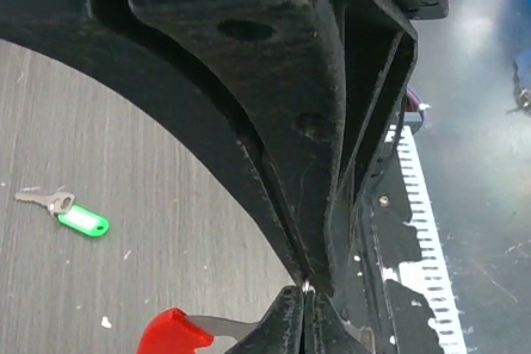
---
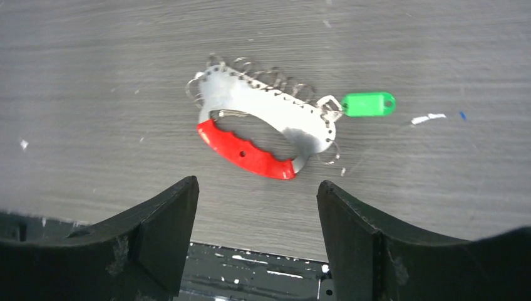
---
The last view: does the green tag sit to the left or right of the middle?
right
